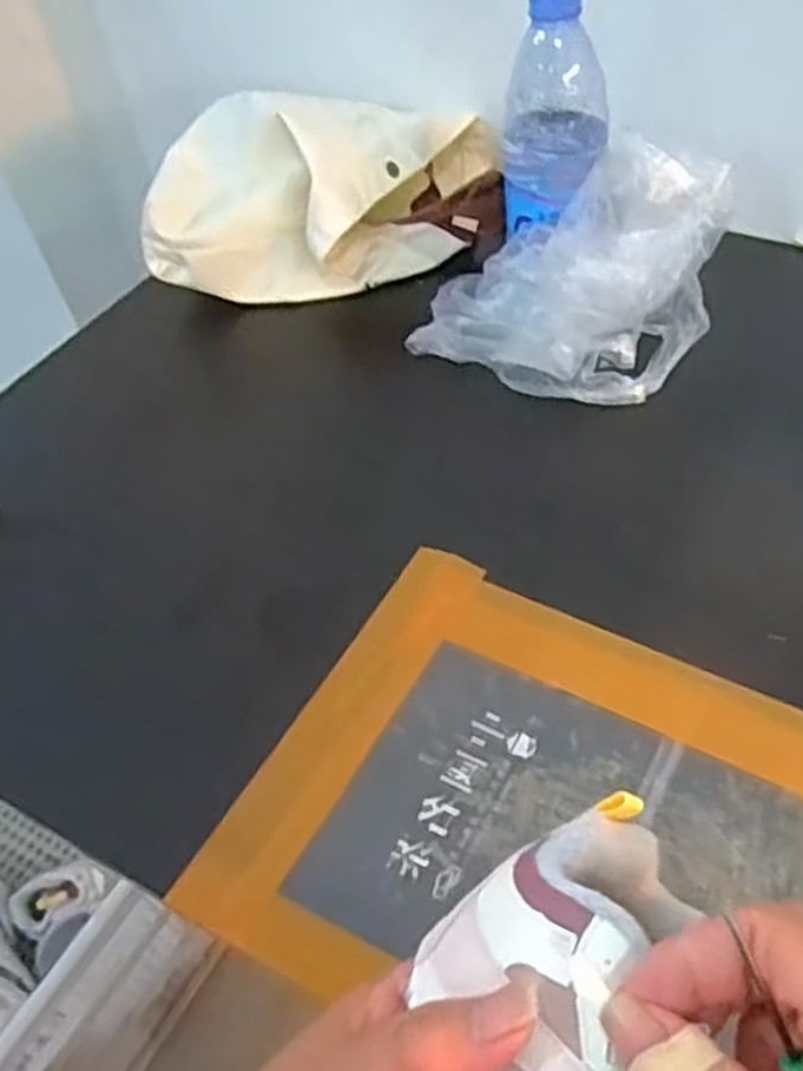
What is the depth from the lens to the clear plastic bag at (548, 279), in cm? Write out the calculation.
Edge pixels: (447, 281), (682, 359)
Real size across the view ≈ 15.2 cm
Size in the image = √((682 − 447)² + (359 − 281)²) = 248 px
Focal length ≈ 900 px
Depth = focal length × real size / size in the image = 900 × 15.2 / 248 = 55.2 cm
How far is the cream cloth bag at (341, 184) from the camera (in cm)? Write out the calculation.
Edge pixels: (143, 204), (466, 243)
Real size across the view ≈ 24.0 cm
Size in the image = √((466 − 143)² + (243 − 204)²) = 325 px
Depth = focal length × real size / size in the image = 900 × 24.0 / 325 = 66.5 cm
